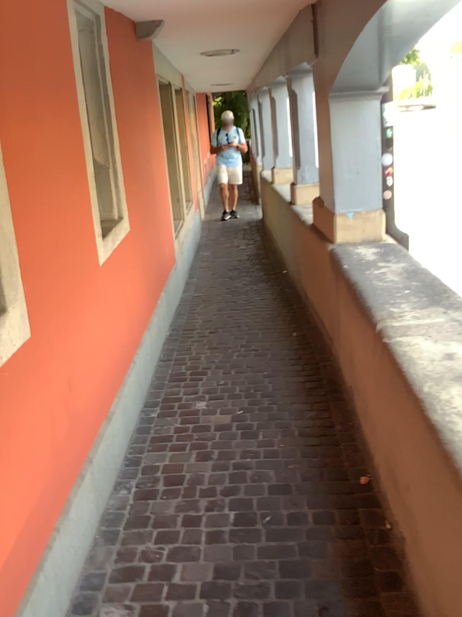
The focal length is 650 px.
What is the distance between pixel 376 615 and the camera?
1.92 meters

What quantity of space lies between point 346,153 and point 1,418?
286 cm

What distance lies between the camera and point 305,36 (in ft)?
14.1

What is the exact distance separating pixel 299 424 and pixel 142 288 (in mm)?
1366

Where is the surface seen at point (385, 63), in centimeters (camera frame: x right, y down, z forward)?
(71, -112, 301)

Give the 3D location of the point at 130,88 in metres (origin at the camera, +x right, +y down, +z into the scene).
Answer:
(-0.62, -1.36, 4.04)

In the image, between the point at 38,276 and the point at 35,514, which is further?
the point at 38,276

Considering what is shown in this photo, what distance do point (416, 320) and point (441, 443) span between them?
92 cm

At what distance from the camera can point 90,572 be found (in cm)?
220

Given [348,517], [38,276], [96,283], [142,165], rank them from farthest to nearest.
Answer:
[142,165], [96,283], [348,517], [38,276]

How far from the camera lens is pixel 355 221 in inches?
158

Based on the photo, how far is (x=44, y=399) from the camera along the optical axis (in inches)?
79.7

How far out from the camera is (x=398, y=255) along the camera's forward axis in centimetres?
343

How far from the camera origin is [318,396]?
3490 mm

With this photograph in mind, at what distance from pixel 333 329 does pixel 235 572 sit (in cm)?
191

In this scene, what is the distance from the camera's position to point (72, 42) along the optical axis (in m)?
2.55

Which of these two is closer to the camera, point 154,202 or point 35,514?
point 35,514

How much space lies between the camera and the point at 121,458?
284 cm

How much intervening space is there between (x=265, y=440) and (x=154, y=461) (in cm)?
53

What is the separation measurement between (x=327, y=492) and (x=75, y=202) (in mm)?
1503

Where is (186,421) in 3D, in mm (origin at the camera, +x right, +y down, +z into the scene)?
(-230, 576, 3306)

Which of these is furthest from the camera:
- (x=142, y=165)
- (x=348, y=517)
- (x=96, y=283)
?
(x=142, y=165)
